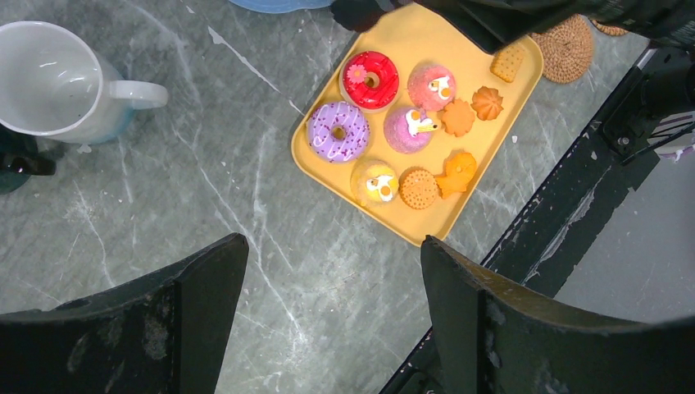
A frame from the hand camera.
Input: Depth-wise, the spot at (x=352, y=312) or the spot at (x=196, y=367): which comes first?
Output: The spot at (x=196, y=367)
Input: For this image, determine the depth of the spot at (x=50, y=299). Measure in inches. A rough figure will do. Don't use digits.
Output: Fourteen inches
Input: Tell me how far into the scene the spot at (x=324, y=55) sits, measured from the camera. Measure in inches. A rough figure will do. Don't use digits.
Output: Sixteen inches
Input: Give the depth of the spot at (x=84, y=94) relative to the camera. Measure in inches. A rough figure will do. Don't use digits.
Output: Fourteen inches
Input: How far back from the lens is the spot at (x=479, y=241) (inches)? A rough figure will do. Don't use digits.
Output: Eighteen inches
